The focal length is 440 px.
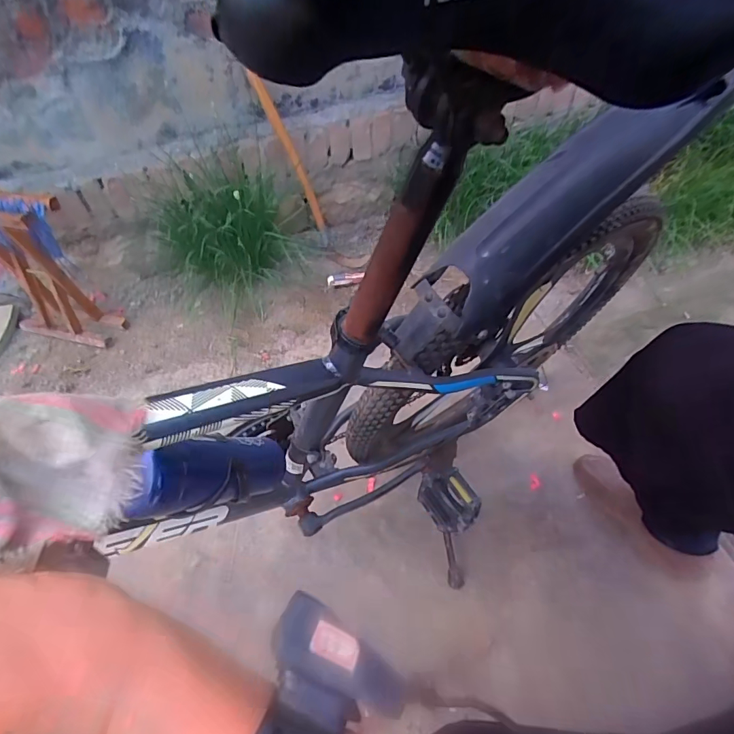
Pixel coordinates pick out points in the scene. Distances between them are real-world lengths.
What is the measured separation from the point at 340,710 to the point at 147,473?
21.1cm

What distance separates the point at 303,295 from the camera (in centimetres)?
118.6

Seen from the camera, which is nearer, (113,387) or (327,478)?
(327,478)

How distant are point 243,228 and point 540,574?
1028 millimetres

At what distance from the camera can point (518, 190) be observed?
38.8 cm

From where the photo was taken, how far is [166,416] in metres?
0.275

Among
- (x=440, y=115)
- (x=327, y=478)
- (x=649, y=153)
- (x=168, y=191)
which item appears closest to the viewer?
(x=440, y=115)

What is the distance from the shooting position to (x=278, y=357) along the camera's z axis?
1.073 m

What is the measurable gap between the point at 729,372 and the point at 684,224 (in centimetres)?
85.5

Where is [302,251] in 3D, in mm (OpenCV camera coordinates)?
(-176, -304, 1197)

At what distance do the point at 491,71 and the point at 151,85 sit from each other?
50.23 inches

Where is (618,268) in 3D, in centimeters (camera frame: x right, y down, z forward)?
(37.4, -14.4, 69.0)

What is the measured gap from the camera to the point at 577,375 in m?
0.974

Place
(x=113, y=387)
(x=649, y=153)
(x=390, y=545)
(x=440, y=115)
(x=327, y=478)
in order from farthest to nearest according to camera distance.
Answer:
(x=113, y=387) > (x=390, y=545) > (x=327, y=478) > (x=649, y=153) > (x=440, y=115)

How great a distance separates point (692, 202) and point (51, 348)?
1.621 metres

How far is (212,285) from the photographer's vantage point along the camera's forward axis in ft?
3.992

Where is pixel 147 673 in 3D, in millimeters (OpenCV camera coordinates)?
(-93, 128, 169)

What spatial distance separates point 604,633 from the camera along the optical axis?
2.115 feet

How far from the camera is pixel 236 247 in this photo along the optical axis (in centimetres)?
114.6

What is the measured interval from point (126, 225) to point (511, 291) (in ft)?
3.951

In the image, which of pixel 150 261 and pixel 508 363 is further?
pixel 150 261

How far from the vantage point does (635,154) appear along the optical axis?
36.6 cm
